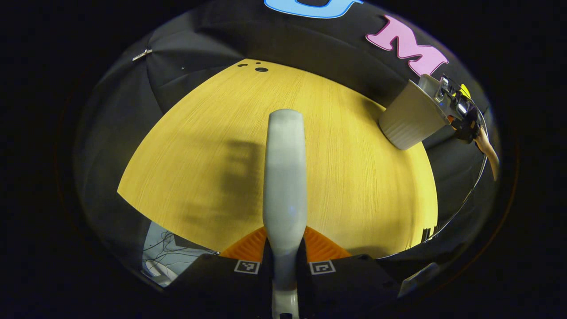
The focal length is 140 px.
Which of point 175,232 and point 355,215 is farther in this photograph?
point 355,215

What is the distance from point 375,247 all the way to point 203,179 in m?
0.364

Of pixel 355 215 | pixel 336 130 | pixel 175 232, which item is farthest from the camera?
pixel 336 130

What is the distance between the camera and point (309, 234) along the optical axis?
4.46 inches

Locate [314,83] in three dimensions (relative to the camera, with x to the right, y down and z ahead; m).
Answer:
(0.110, -0.323, 0.429)

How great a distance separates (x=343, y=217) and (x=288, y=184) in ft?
0.596

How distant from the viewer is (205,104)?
0.907 ft

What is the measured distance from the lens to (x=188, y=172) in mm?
200

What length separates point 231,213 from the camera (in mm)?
187

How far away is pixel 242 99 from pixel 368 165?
1.172 feet

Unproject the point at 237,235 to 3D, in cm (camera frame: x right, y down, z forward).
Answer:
(-6.8, 11.9, 17.4)

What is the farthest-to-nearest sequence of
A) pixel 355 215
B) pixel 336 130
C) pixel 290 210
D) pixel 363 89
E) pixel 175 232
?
pixel 363 89
pixel 336 130
pixel 355 215
pixel 175 232
pixel 290 210

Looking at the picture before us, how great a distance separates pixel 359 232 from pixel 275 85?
1.545 feet

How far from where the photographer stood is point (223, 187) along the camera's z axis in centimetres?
20.4

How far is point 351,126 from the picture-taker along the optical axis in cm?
35.0

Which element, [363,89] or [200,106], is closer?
[200,106]

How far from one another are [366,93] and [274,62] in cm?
42.2

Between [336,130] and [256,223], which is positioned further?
[336,130]

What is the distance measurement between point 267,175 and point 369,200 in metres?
0.249

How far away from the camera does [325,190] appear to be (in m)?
0.241

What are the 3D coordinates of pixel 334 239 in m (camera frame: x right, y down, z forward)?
(0.086, 0.148, 0.199)

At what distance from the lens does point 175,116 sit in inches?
9.56

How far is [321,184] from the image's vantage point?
0.246 meters
